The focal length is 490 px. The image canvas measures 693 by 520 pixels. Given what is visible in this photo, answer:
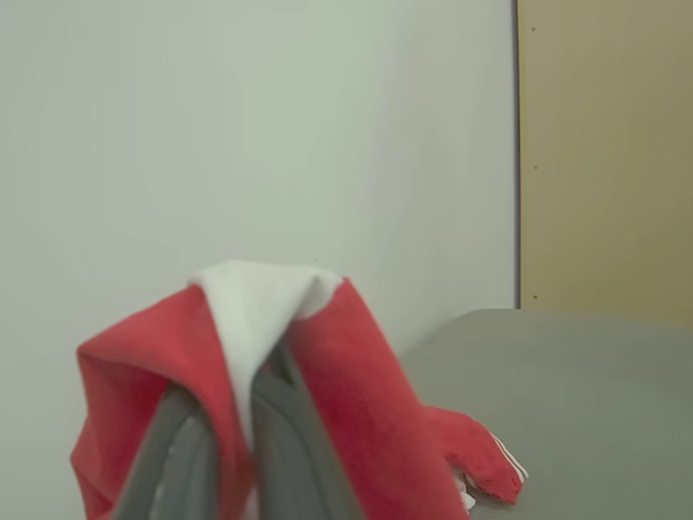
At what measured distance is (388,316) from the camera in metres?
1.032

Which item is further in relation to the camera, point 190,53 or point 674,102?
point 674,102

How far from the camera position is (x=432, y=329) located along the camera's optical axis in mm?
1190

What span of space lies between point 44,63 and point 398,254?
2.499 ft

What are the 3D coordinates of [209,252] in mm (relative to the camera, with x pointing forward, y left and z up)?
(640, 181, 9)

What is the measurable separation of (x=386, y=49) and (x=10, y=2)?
72.8 centimetres

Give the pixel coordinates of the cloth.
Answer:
(372, 426)

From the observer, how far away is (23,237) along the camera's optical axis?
0.439 metres

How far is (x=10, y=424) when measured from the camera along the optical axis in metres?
0.433

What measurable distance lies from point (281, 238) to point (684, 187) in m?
1.054

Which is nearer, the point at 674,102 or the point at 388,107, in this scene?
the point at 388,107

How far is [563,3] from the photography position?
135.9 cm

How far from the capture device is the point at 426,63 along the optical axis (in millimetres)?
1162

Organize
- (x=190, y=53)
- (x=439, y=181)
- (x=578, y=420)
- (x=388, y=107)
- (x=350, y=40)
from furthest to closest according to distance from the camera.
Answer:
(x=439, y=181), (x=388, y=107), (x=350, y=40), (x=578, y=420), (x=190, y=53)

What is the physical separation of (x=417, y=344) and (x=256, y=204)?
556mm

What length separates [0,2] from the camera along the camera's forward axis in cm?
40.8

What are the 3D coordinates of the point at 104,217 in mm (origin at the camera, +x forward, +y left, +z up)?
(515, 269, 47)

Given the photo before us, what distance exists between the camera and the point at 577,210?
4.710ft

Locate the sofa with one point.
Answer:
[583, 397]
